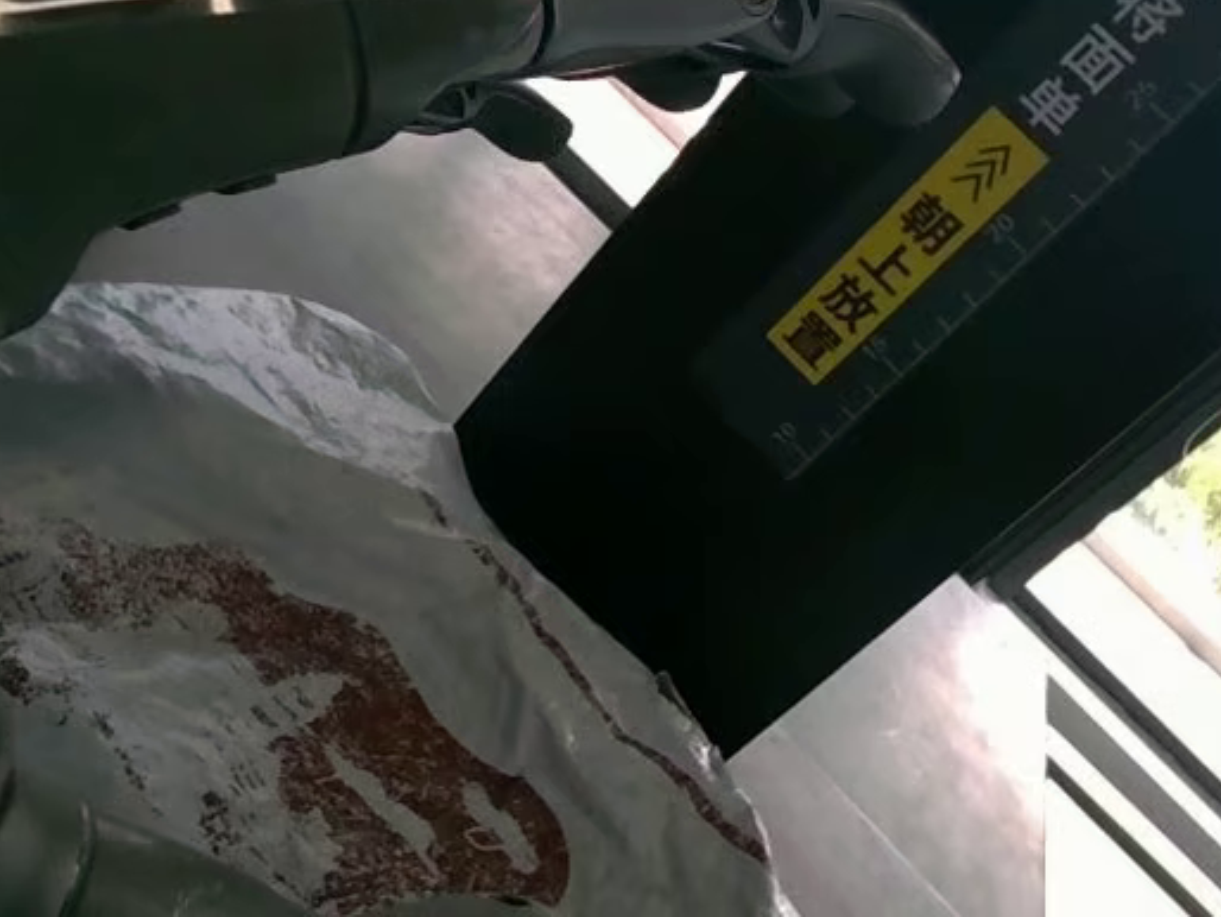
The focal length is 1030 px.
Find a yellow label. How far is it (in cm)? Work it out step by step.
Position in the image: (989, 162)
Edge pixels: (791, 363), (1022, 131)
Size in the image = sqrt((1022 - 791)^2 + (363 - 131)^2) = 327 px
Real size ≈ 8.2 cm
Depth = focal length * real size / size in the image = 1030 * 8.2 / 327 = 25.8 cm
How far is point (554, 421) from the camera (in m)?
0.304
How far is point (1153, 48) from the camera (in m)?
0.235
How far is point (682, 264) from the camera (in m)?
0.284
